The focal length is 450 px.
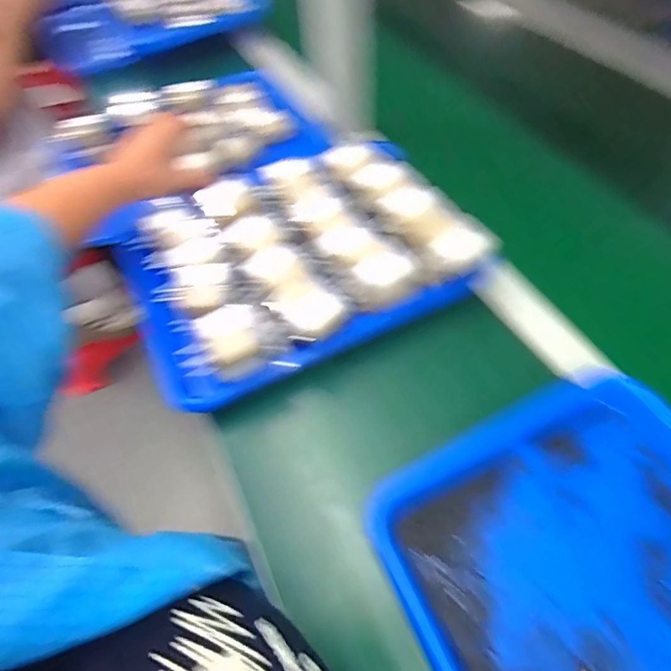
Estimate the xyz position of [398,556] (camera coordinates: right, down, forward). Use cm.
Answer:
(4.6, 16.1, 34.3)

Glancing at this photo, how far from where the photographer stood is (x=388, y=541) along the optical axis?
347 millimetres

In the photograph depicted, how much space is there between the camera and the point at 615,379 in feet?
1.214

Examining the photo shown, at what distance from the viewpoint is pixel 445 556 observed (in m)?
0.340

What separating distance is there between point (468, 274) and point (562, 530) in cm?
21.9

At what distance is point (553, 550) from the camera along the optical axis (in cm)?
34.0

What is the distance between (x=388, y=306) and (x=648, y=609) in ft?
0.918

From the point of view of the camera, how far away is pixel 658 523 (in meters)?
0.335

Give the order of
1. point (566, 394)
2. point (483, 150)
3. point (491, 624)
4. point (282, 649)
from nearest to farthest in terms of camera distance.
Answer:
point (282, 649) < point (491, 624) < point (566, 394) < point (483, 150)

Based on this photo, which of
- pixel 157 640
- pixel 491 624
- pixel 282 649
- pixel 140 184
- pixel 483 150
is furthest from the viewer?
pixel 483 150

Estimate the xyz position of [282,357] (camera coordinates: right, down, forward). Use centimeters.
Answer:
(-4.6, 1.7, 39.1)

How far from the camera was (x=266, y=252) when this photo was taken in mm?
408

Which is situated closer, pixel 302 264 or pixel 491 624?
pixel 491 624

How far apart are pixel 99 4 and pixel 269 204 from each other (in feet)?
2.565

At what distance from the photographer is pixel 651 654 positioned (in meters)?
0.307

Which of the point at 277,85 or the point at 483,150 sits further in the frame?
the point at 483,150

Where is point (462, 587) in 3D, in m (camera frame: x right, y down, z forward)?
(0.088, 0.173, 0.324)

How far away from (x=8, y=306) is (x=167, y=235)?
0.491ft

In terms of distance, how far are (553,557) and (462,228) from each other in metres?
0.268

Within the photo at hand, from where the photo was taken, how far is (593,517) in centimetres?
34.6

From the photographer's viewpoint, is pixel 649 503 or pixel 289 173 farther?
pixel 289 173

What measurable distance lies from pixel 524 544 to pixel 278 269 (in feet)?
0.949

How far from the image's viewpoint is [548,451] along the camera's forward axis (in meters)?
0.363
